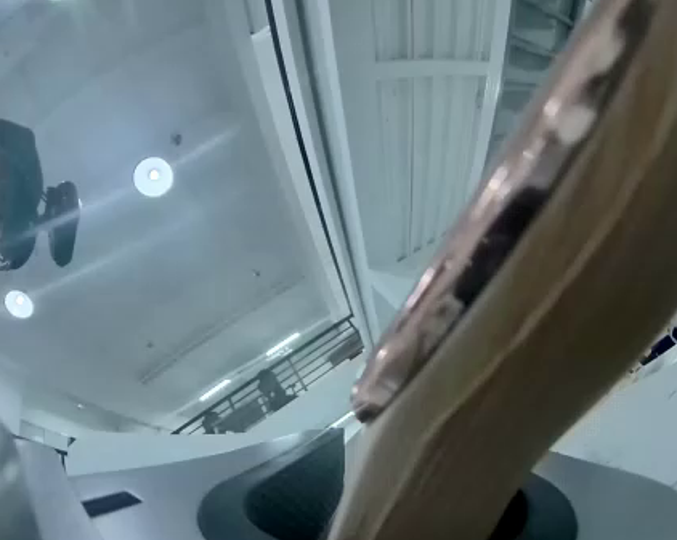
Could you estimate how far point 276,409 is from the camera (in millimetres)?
4022

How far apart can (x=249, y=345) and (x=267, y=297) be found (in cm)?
153.9

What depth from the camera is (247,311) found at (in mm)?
5700

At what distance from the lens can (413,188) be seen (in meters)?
2.207

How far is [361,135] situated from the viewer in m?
1.412

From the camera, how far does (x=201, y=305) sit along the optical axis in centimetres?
497.1

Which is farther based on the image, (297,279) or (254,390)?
(297,279)

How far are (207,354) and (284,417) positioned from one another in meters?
3.048

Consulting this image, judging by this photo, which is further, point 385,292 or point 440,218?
point 440,218

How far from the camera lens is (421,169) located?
210.9 centimetres

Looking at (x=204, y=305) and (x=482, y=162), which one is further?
(x=204, y=305)

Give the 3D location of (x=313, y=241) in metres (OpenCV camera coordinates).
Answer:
(-0.497, -0.574, 4.936)

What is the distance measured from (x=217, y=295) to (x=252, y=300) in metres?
0.833

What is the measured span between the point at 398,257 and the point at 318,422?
3099mm

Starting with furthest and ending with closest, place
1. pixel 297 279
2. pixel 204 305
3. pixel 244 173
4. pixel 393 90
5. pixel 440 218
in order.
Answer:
pixel 297 279 > pixel 204 305 > pixel 244 173 > pixel 440 218 > pixel 393 90

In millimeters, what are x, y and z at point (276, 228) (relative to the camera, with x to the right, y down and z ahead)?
(-1204, -814, 4832)

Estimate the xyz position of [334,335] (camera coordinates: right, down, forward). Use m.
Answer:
(-0.102, 1.268, 4.631)

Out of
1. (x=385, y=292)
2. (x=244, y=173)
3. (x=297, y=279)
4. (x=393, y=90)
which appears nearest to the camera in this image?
(x=393, y=90)

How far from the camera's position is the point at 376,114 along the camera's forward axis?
1.373m

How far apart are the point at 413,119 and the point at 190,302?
503.9 cm

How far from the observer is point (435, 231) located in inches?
110.07

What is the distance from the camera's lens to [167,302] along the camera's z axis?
14.705 ft

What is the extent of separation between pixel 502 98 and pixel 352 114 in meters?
0.865
